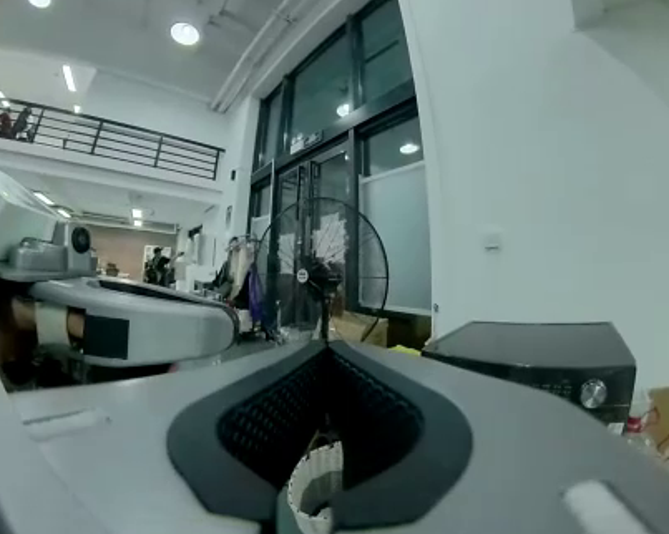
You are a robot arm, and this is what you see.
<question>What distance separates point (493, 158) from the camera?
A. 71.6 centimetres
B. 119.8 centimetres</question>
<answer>B</answer>
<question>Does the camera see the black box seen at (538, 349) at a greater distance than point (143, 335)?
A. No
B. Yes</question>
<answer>B</answer>
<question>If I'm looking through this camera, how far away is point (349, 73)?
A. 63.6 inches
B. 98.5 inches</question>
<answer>B</answer>
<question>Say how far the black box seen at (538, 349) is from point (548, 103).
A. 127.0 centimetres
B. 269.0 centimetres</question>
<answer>A</answer>
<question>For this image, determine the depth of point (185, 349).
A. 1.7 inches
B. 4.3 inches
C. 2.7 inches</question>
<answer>B</answer>
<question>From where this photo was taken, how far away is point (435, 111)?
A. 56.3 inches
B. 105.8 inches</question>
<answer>A</answer>
